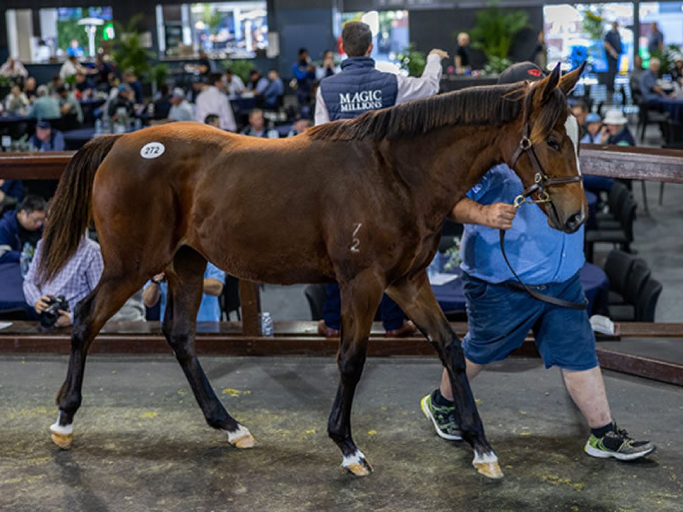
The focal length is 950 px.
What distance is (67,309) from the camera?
5.18 meters

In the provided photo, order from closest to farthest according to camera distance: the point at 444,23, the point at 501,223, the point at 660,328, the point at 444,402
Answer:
the point at 501,223 → the point at 444,402 → the point at 660,328 → the point at 444,23

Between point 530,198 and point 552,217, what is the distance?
0.15 m

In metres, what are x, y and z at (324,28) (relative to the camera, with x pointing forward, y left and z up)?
(27.42, 0.48, 6.60)

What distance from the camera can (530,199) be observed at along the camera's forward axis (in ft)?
10.6

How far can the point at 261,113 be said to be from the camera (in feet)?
44.3

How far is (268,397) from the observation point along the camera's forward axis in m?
4.34

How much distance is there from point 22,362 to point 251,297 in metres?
1.26

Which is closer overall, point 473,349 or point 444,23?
point 473,349

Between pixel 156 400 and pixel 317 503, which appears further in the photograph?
pixel 156 400

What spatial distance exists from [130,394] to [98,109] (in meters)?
17.1

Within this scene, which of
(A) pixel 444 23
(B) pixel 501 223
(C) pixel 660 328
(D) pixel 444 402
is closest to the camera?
(B) pixel 501 223

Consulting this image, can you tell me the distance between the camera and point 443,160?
3.33 m

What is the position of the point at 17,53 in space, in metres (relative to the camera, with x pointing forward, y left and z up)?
(31.94, 10.92, 6.84)

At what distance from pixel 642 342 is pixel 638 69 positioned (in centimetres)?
1680

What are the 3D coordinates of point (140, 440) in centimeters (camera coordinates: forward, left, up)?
(392, 83, -76)

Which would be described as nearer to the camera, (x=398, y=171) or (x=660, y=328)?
(x=398, y=171)

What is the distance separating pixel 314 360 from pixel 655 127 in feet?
56.8

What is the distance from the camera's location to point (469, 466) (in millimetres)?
3550

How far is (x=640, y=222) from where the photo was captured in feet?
37.0

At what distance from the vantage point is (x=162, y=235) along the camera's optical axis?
374 centimetres

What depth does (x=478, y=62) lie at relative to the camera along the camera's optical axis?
2507 cm

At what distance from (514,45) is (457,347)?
23249mm
